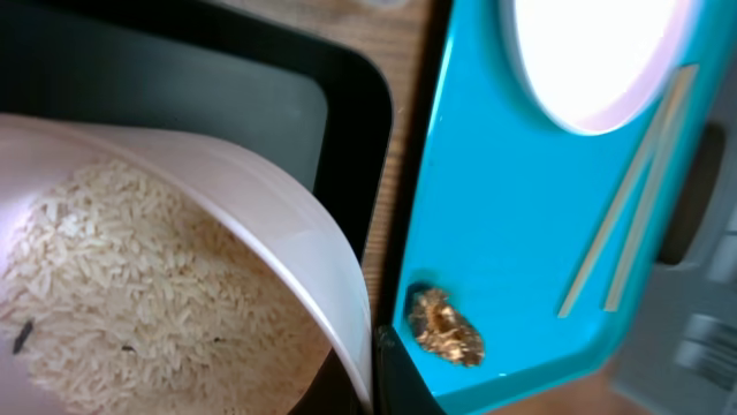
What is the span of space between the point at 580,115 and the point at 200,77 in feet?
0.782

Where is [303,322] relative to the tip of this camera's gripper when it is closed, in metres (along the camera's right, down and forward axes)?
(-0.018, -0.001, 0.011)

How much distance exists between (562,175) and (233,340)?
0.260m

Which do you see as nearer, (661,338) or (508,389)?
(508,389)

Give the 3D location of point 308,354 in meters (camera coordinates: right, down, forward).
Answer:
(-0.018, 0.042, 0.108)

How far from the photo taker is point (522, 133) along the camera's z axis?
0.247 meters

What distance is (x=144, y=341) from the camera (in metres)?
0.106

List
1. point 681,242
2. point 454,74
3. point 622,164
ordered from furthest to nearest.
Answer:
point 681,242
point 622,164
point 454,74

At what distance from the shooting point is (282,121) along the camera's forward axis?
0.167 meters

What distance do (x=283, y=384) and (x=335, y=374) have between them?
0.176 feet

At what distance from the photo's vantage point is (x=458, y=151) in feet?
0.734

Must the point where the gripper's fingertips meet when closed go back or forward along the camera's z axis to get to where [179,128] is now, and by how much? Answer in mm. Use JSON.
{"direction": "forward", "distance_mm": 53}

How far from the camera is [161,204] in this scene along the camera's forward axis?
0.098m

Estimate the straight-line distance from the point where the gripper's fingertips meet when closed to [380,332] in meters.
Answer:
0.011

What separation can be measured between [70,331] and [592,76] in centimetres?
31.0

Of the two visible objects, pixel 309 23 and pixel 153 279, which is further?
pixel 309 23

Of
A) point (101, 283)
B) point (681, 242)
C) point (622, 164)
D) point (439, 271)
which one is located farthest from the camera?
point (681, 242)

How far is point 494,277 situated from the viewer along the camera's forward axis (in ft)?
0.899

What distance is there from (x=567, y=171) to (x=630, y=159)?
0.291 ft

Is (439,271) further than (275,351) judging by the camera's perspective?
Yes

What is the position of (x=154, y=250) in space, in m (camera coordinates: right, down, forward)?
(-0.059, 0.011, 0.102)

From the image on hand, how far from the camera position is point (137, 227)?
0.327ft

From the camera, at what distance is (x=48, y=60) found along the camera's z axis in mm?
123

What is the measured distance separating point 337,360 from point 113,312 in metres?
0.072

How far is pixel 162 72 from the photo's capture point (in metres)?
0.140

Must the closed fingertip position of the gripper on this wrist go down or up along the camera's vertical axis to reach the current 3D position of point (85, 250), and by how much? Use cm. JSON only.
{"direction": "up", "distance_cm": 2.3}

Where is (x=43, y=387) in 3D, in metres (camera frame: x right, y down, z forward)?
(-0.090, 0.049, 0.103)
